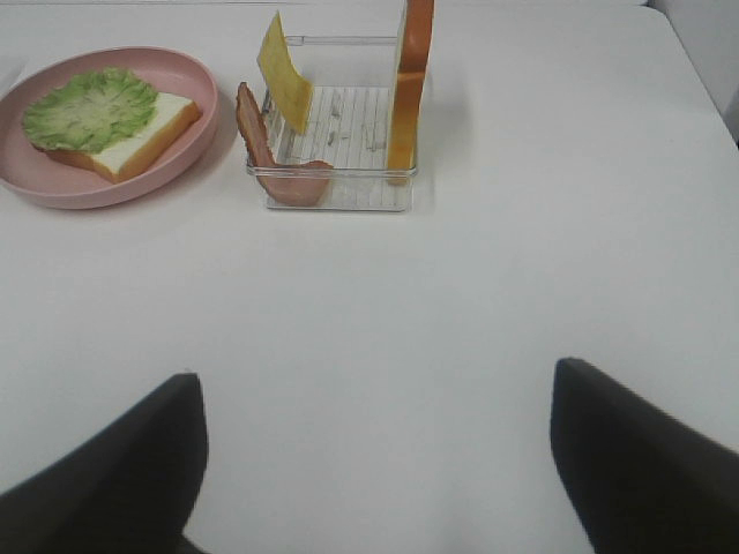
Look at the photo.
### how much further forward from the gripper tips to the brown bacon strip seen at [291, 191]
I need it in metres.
0.349 metres

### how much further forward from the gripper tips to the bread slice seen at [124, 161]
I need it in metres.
0.377 metres

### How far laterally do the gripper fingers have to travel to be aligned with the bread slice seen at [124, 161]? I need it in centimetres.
left 19.4 centimetres

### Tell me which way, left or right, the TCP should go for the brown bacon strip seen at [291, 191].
left

